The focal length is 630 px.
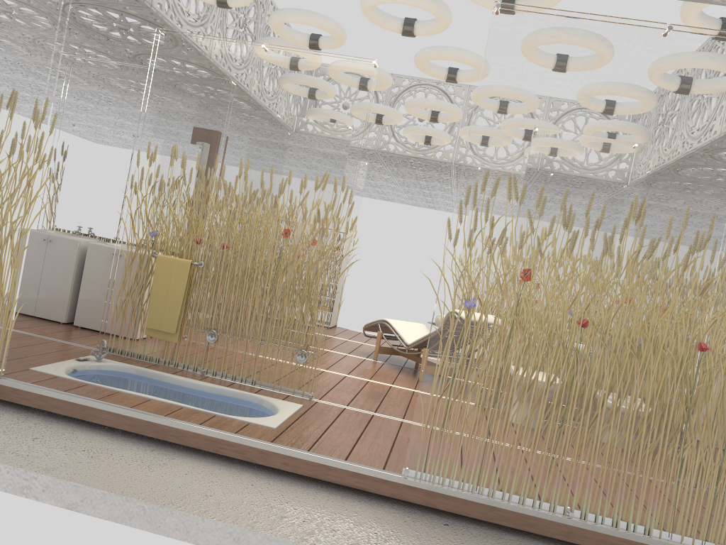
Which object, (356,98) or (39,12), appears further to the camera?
(356,98)

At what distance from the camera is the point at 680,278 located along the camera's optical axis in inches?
126

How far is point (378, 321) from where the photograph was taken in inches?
290

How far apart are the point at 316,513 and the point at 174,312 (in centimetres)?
228

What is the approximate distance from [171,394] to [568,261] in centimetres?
276

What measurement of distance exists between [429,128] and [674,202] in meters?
5.86

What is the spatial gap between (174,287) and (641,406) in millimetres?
3356

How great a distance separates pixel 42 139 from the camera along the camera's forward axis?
379 centimetres

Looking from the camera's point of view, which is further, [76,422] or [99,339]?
[99,339]

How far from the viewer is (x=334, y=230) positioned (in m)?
4.75

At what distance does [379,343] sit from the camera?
7233mm

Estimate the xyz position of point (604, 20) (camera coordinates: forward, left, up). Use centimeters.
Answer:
(326, -125, 131)

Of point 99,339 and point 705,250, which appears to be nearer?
point 705,250

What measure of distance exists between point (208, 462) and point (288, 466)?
458 millimetres

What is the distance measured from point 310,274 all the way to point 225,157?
1132mm

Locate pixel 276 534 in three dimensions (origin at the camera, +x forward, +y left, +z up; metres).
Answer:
(2.83, 0.39, -1.18)

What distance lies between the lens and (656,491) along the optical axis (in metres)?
3.21

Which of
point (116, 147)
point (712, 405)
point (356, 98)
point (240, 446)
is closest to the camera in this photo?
point (712, 405)

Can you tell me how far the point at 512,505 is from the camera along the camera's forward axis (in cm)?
334

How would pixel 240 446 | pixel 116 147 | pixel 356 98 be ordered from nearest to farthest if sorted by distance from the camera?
pixel 240 446, pixel 356 98, pixel 116 147

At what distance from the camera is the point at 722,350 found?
3.17 metres

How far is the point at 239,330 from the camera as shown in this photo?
15.9ft

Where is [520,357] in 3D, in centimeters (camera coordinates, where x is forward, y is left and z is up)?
(332, -83, -45)
